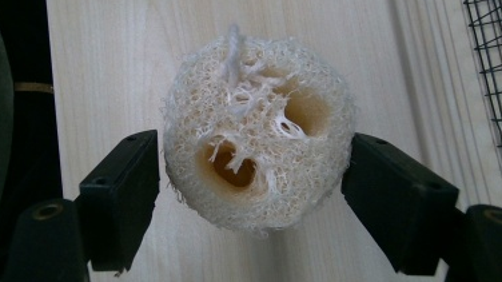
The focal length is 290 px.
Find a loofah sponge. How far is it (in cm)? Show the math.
Position in the image: (259, 114)
Edges: (234, 228), (278, 42)
Span in pixels = √((278 - 234)² + (228 - 42)²) = 191 px
True span ≈ 5.0 cm
Depth = focal length · true span / span in pixels = 290 · 5.0 / 191 = 7.6 cm
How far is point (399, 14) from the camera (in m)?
0.17
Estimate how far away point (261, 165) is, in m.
0.08
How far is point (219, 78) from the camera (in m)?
0.07
